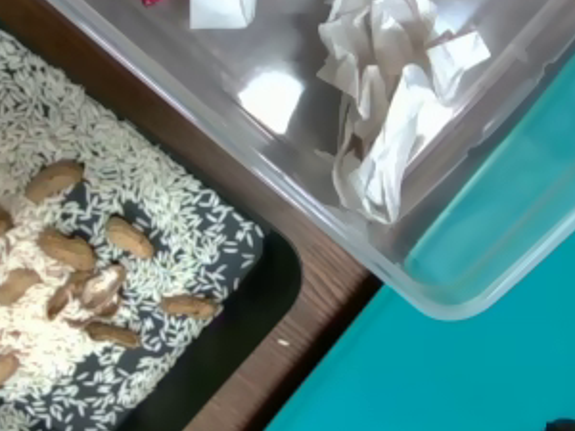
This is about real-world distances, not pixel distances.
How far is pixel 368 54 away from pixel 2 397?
0.783 ft

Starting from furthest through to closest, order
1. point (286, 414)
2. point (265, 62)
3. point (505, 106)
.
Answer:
point (286, 414) > point (505, 106) > point (265, 62)

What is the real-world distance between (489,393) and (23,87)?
0.963 feet

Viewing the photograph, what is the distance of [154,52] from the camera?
26.5 centimetres

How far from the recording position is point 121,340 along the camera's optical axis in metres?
0.30

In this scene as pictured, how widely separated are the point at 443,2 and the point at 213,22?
0.360 ft

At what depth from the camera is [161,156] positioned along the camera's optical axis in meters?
0.28

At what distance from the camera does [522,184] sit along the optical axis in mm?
298

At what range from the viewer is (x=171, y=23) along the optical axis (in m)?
0.27

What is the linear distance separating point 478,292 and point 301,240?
0.367 ft

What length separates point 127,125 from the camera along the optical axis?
275mm

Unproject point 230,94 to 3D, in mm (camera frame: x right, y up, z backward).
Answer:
(-26, 54, -281)

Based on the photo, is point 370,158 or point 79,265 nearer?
point 370,158

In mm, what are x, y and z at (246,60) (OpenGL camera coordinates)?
(-19, 69, -278)

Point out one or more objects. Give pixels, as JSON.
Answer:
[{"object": "clear plastic rectangular tub", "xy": [528, 87]}]

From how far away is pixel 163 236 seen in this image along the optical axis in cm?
29.3

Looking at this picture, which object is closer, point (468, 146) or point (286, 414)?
point (468, 146)

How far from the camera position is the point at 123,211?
0.938 ft
